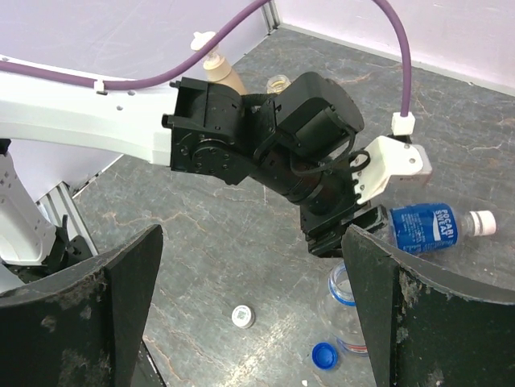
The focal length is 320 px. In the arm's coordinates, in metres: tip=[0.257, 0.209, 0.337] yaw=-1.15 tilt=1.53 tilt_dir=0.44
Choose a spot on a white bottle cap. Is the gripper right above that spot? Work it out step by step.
White bottle cap: at (485, 223)
Going straight down, the gripper lands at: (332, 351)
Error right in the picture: about 0.208 m
Error up in the picture: about 0.119 m
Picture right, in the arm's axes = (cos(yaw), sin(yaw)) = (cos(-1.15), sin(-1.15)) = (0.408, -0.913)
Picture up, in the arm's axes = (-sin(yaw), cos(yaw)) = (0.913, 0.408)
Move = error right * picture right + error up * picture up = 0.208 * (0.408, -0.913) + 0.119 * (0.913, 0.408) = (0.194, -0.141) m
Goal = tip + move = (0.257, 0.209) + (0.194, -0.141) = (0.451, 0.068) m
Distance to move = sqrt(0.194^2 + (-0.141)^2) = 0.240 m
Lined up (within 0.02 m)? 0.240 >= 0.02, so no
